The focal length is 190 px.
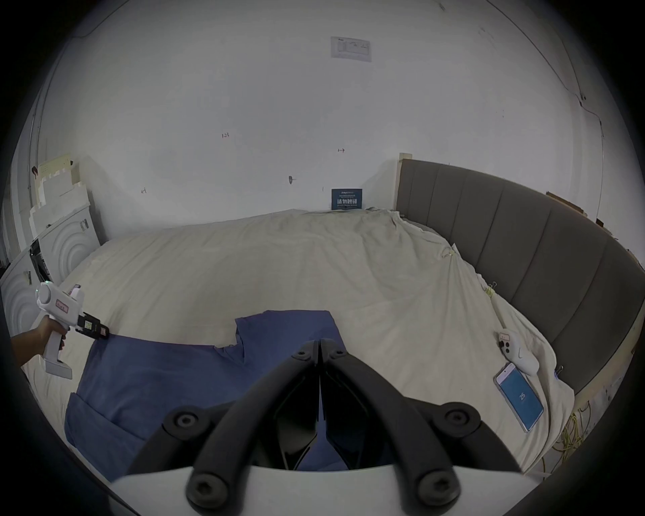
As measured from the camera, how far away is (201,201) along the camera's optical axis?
0.93 m

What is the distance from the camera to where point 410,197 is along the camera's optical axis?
0.82 m

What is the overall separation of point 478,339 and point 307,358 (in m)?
0.40

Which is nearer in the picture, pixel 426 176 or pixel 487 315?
pixel 487 315

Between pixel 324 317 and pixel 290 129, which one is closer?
pixel 324 317

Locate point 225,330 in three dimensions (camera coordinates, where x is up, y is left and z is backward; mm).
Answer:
(-145, 198, -336)

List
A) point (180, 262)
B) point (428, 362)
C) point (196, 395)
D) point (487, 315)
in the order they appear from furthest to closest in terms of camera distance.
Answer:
1. point (180, 262)
2. point (487, 315)
3. point (428, 362)
4. point (196, 395)

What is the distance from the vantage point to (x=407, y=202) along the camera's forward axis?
85.0 cm

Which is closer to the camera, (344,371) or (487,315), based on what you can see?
(344,371)

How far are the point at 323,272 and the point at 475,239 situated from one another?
467 mm

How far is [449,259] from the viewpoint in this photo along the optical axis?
50.9 centimetres

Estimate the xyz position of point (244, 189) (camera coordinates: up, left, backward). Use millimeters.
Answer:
(379, 433, -945)

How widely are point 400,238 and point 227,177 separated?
0.92m

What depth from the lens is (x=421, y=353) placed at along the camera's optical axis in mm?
286

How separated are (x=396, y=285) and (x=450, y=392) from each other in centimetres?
27.6

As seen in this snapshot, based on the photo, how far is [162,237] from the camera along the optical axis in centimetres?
77.0

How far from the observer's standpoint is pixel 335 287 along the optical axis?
44.8cm

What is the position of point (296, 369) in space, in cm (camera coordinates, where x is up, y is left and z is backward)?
(-4.8, 1.2, -7.4)

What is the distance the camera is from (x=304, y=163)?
929mm

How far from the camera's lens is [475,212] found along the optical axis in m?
0.44

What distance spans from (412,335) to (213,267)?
557 millimetres

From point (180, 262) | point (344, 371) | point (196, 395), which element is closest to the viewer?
point (344, 371)

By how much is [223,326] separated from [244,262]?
24.4 centimetres
